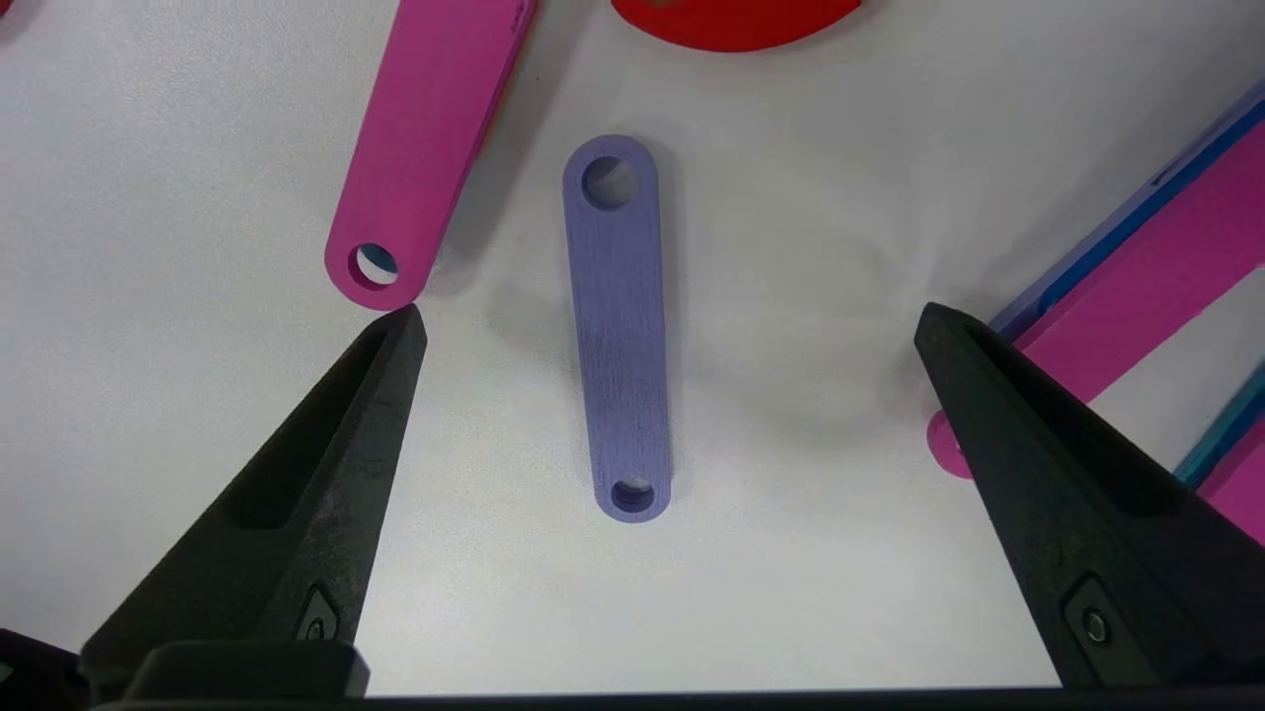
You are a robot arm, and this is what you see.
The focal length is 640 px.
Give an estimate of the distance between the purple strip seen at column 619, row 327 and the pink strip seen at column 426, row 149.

50 millimetres

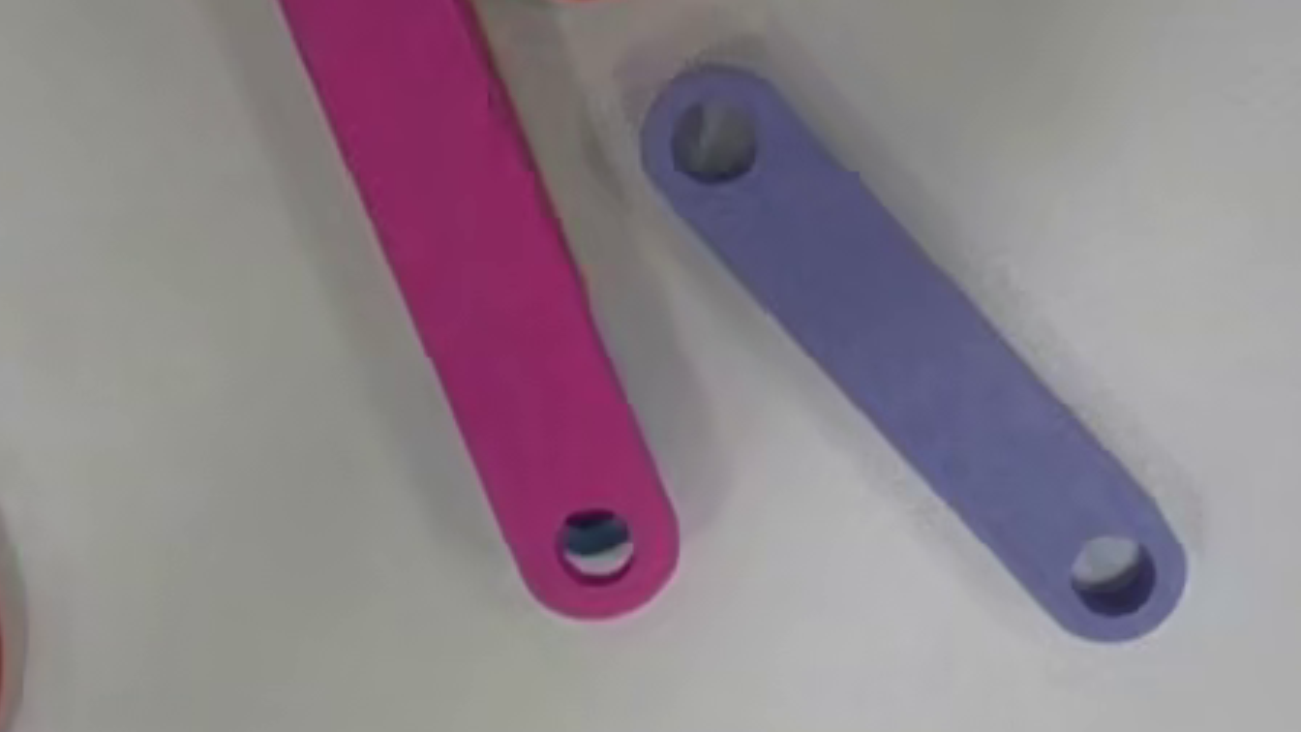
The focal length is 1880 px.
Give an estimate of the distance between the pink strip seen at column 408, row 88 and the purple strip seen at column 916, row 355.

68 millimetres

